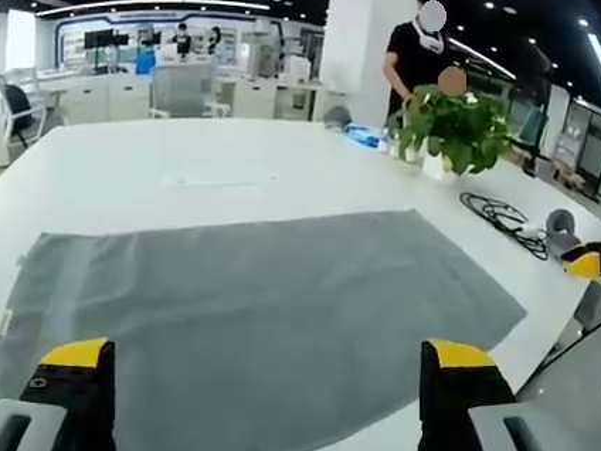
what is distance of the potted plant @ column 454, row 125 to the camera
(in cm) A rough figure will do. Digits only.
72
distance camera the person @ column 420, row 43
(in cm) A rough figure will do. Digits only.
147
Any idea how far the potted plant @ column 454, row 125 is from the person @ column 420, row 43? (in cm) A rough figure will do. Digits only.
115
